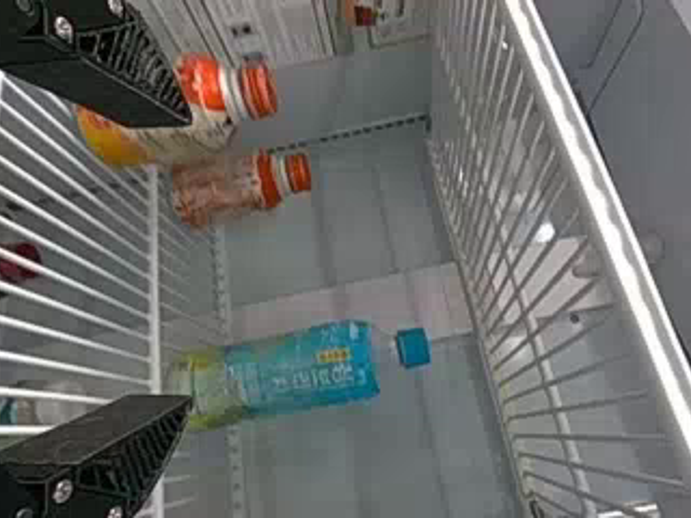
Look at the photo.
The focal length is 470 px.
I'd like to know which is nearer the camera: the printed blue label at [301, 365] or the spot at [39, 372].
The printed blue label at [301, 365] is nearer.
